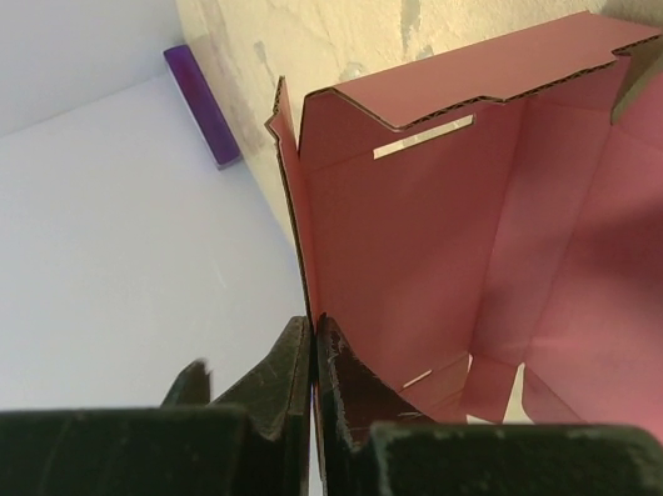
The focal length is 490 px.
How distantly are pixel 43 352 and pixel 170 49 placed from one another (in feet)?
1.61

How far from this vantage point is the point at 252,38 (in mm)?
426

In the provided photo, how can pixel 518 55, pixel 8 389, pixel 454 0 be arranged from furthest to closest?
pixel 8 389, pixel 454 0, pixel 518 55

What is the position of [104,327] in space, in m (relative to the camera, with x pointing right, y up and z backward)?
(-0.343, -0.121, -0.728)

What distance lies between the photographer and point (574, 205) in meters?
0.16

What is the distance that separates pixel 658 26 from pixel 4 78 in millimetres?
755

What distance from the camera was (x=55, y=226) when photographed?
2.431 feet

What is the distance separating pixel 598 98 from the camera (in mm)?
138

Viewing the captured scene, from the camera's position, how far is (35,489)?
2.9 centimetres

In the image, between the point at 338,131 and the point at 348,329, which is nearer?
the point at 338,131

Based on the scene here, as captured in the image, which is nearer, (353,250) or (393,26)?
(353,250)

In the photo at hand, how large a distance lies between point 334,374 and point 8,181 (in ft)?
2.71

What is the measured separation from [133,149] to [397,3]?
0.67m

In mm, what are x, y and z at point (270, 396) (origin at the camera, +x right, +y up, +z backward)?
(-10, -25, -83)

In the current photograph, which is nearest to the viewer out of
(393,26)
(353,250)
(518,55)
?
(518,55)

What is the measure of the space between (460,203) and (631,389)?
0.09m

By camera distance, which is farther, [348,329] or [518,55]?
[348,329]

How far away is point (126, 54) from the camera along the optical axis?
721 mm

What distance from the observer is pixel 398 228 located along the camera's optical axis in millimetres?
154

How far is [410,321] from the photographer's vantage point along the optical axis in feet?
0.61

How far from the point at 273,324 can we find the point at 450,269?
60.9 centimetres

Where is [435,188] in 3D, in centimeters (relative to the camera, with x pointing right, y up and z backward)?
(3.2, 1.8, -15.3)

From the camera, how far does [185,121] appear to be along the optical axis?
0.80 m
